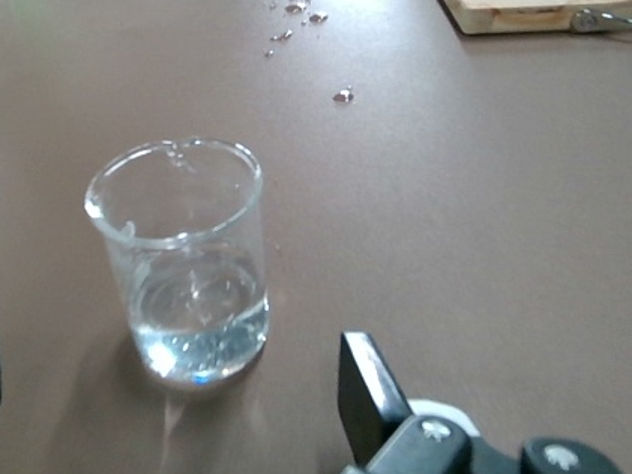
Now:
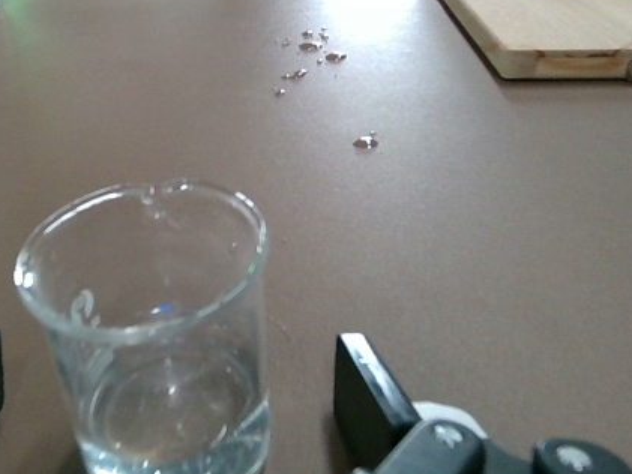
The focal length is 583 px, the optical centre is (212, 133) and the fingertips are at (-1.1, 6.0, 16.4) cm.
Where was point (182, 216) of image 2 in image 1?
[198, 164]
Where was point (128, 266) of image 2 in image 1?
[160, 203]
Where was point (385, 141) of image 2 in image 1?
[359, 95]
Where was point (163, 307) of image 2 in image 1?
[188, 229]
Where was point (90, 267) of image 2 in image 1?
[134, 205]
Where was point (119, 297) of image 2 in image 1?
[156, 226]
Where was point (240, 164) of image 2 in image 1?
[237, 120]
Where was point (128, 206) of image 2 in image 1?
[157, 158]
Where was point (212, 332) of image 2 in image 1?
[223, 249]
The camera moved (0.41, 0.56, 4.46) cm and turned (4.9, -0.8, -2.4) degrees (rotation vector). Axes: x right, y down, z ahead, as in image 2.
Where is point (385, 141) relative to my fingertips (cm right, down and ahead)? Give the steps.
Match in image 1: (359, 95)
Lens distortion: small
Corrected for the turn = (359, 95) rotated by (-4.9, 0.8, 2.4) degrees = (368, 151)
Parallax in x = 368 - 385 = -17 px
Pixels from centre = 368 - 212 = 156 px
Depth = (focal length · move right - pixels from centre · move ahead) / parallax = (583 · 0.41 - 156 · 4.46) / (-17) = (239.03 - 695.76) / (-17) = -456.73 / (-17) = 26.9 cm
Right of the camera = (x - centre x) · depth / focal length = (385 - 212) · 26.9 / 583 = 8.0 cm
Down from the camera = (y - centre y) · depth / focal length = (141 - 133) · 26.9 / 583 = 0.4 cm
From the fingertips = (right, down, depth) - fingertips = (8.0, 0.4, 26.9) - (-1.1, 6.0, 16.4) = (9.1, -5.6, 10.5) cm
If I closed now, would that point be between the fingertips? no
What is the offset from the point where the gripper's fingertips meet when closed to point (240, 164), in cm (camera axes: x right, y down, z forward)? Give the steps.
Match in image 1: (237, 120)
Lens distortion: small
Corrected for the turn = (237, 120) rotated by (-4.9, 0.8, 2.4) degrees = (245, 171)
Parallax in y = 171 - 164 = 7 px, too small to triangulate
Depth by eye ≈ 26.0 cm
Right of the camera = (x - centre x) · depth / focal length = (240 - 212) · 26.0 / 583 = 1.2 cm
Down from the camera = (y - centre y) · depth / focal length = (164 - 133) · 26.0 / 583 = 1.4 cm
From the fingertips = (right, down, depth) - fingertips = (1.2, 1.4, 26.0) - (-1.1, 6.0, 16.4) = (2.3, -4.6, 9.6) cm
If I closed now, would that point be between the fingertips? no
